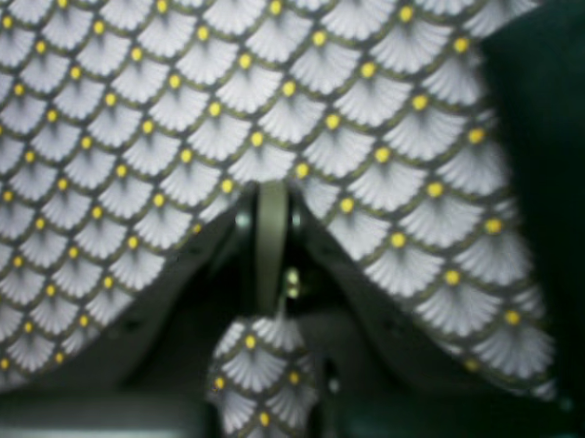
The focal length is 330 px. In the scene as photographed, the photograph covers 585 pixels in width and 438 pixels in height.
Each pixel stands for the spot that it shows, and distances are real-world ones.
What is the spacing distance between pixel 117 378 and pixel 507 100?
158mm

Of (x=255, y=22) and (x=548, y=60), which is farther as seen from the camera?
(x=255, y=22)

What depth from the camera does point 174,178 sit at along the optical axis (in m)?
0.164

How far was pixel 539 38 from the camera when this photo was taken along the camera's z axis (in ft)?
0.417

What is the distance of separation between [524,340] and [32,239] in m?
0.250

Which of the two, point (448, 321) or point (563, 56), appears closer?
point (563, 56)

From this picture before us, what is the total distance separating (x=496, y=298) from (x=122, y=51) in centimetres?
21.4

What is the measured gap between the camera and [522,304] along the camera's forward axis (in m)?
0.147

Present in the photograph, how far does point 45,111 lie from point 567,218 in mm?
249

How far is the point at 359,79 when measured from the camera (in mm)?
153

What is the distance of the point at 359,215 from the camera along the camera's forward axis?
0.507 ft

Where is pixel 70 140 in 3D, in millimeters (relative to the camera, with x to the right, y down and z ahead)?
(-122, -43, 171)

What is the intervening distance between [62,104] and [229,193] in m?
0.108

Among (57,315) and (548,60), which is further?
(57,315)

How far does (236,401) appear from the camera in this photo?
16.2 cm

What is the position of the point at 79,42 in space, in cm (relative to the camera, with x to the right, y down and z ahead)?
(-11.5, -9.5, 16.8)

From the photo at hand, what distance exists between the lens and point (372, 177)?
154 mm

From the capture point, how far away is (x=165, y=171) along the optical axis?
165 mm

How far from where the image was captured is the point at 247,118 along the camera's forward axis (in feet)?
0.521

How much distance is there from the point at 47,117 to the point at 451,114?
0.206 m

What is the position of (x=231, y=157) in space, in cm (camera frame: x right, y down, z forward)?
(-3.0, -3.0, 16.0)
